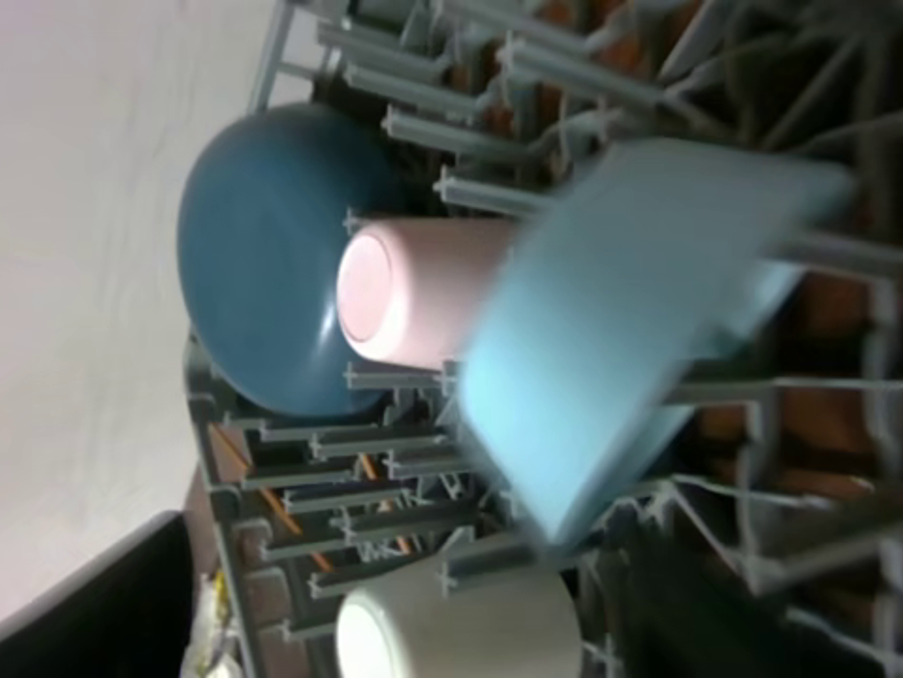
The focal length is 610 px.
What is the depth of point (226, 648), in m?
0.67
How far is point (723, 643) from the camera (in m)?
0.06
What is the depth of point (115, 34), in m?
0.46
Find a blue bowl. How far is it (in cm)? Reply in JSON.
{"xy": [262, 264], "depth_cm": 34.6}
